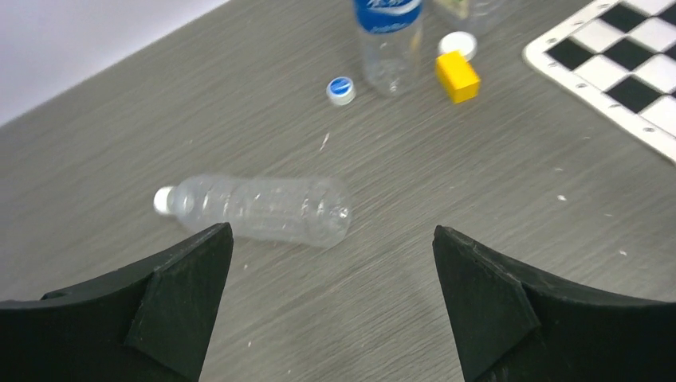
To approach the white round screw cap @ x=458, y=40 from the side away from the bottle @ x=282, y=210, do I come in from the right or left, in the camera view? right
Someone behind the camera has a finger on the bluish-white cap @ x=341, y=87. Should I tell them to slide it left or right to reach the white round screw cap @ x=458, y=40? right
